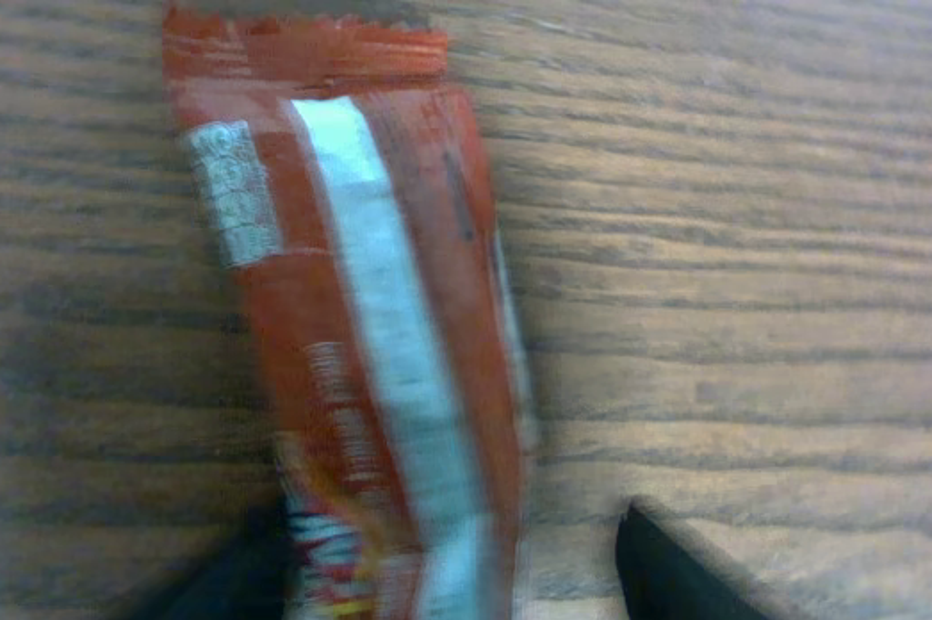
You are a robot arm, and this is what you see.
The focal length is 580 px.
**Question:** How distant is the packet near 327,122 from the gripper fingertips? Roughly is fine.
**Answer:** 0.07 m

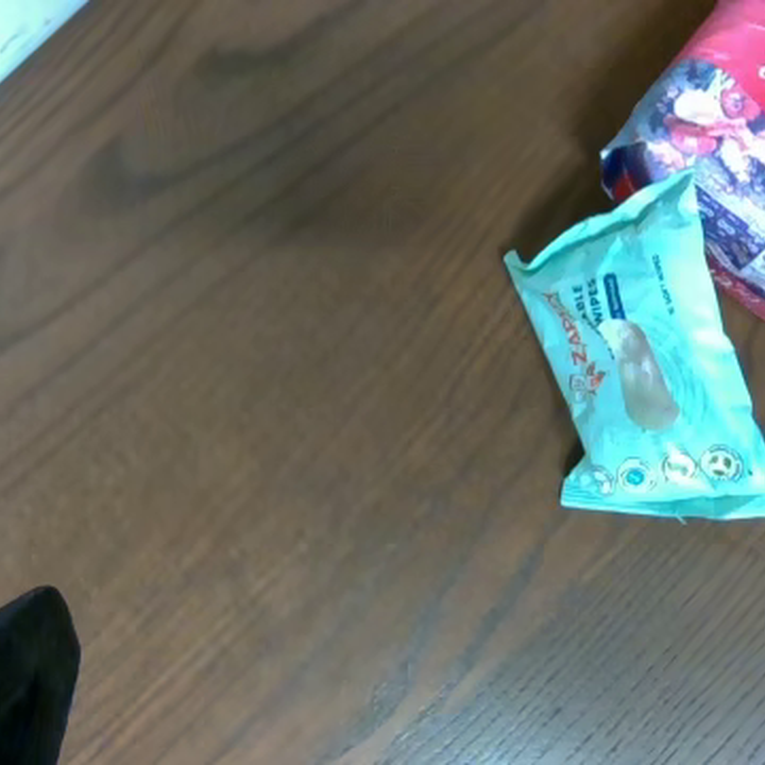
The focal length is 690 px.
**Question:** How distant is the teal packet near 617,290 from the gripper fingertips? Roughly is fine.
**Answer:** 0.19 m

